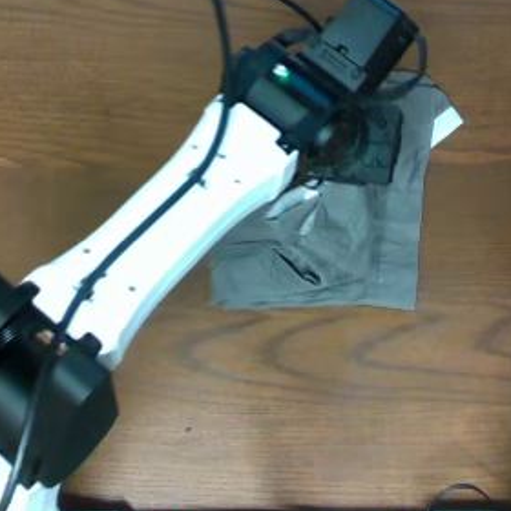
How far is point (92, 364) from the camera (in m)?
0.434
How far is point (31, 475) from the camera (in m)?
0.491
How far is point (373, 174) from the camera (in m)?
0.682
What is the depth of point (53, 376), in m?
0.432
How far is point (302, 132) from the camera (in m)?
0.509
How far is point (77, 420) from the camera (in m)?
0.440
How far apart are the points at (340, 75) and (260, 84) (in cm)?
7.8
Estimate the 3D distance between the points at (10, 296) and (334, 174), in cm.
33.2
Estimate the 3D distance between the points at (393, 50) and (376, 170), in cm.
12.1
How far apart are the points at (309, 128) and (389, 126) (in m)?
0.190
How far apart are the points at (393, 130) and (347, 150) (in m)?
0.058
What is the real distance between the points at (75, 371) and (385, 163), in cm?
34.6
